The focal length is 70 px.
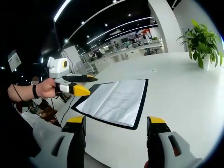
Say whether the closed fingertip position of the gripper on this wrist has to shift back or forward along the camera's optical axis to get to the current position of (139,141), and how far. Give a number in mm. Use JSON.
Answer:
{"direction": "forward", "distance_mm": 36}

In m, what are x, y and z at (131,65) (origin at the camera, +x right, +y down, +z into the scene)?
(0.181, -0.222, 0.787)

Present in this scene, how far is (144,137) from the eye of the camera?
0.164 metres

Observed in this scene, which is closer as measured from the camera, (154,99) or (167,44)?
(154,99)

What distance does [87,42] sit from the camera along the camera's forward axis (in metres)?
4.351

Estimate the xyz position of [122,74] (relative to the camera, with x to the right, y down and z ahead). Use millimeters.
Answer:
(66, -95, 639)

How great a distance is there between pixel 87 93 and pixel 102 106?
0.186 metres

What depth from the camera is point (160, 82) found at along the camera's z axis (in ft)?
1.153

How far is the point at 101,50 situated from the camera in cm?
478.8

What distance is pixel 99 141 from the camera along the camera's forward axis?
0.657 ft

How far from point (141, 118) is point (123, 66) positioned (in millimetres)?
735

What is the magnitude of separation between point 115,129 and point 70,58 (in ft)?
15.971

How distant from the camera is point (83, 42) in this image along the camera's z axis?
426.2 centimetres

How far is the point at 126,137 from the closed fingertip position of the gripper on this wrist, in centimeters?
12.3

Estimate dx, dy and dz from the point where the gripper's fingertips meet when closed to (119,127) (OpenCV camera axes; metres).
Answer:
(0.014, 0.086, 0.105)

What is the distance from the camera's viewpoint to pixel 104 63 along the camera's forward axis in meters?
2.755

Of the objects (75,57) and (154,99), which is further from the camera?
(75,57)

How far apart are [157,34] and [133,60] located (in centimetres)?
632.7

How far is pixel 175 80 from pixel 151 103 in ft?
0.690

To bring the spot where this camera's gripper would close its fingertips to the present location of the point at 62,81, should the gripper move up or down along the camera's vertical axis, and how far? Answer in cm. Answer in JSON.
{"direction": "up", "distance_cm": 7.5}

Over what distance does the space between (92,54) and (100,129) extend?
5264mm

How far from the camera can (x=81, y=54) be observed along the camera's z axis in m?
4.353

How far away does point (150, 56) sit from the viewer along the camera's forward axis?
2.751 feet

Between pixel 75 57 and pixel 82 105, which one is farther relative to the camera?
pixel 75 57

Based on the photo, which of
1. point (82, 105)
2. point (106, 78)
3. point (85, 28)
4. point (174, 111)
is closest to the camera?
point (174, 111)

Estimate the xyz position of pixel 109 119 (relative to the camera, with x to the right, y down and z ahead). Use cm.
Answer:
(-2.1, 13.0, 26.7)

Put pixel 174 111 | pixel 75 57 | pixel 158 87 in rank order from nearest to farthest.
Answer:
1. pixel 174 111
2. pixel 158 87
3. pixel 75 57
